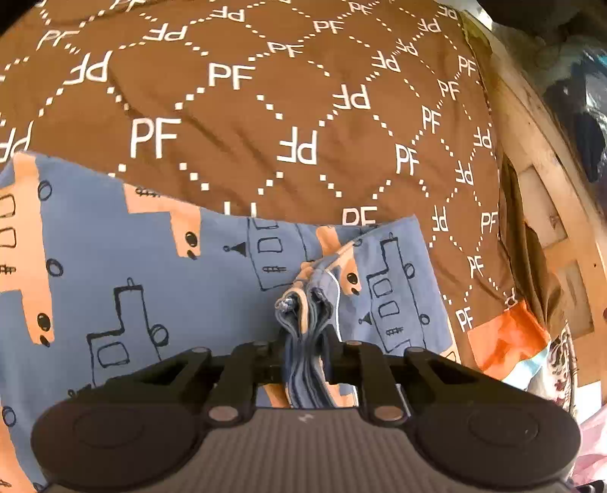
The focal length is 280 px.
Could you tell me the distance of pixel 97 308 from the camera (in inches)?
4.17

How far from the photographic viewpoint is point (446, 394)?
2.46 inches

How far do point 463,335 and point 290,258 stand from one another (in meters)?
0.186

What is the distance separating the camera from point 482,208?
284 millimetres

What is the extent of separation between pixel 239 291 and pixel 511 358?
0.285 m

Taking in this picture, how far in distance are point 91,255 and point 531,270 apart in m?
0.430

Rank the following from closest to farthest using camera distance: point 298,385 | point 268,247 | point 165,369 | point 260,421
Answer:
point 260,421
point 165,369
point 298,385
point 268,247

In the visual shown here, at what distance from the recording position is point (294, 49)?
0.627 feet

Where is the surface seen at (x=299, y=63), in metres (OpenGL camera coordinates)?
(-0.006, 0.161, -0.185)

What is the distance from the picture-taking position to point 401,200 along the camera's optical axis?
23.0cm

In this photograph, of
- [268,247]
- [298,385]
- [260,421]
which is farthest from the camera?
[268,247]

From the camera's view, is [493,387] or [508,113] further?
[508,113]

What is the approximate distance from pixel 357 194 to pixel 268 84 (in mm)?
108

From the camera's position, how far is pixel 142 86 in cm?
12.5

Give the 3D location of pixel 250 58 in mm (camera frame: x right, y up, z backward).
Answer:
(-41, 152, -165)

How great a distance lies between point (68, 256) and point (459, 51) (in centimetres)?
44.2

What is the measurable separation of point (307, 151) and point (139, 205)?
11.7cm

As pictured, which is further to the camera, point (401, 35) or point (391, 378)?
point (401, 35)

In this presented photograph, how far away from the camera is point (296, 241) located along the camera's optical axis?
0.182 meters

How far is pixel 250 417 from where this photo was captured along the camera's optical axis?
58 millimetres

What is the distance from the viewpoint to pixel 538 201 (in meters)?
0.377

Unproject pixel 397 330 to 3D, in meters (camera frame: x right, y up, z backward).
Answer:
(0.064, -0.047, -0.187)

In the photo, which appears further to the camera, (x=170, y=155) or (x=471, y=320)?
(x=471, y=320)
